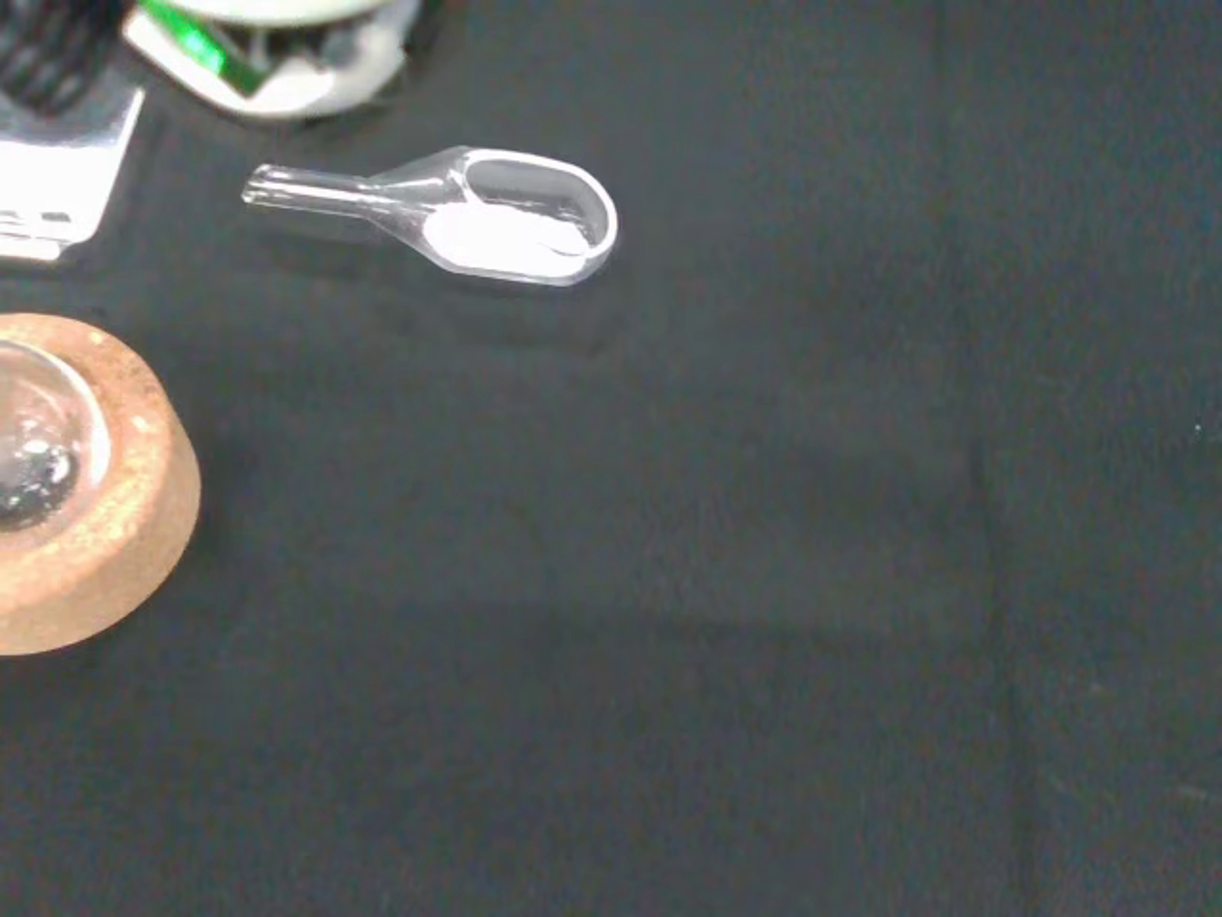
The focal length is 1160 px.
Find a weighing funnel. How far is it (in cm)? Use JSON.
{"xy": [489, 211], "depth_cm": 34.1}
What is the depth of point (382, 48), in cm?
35.9
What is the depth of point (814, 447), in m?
0.324
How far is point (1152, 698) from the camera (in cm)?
29.8
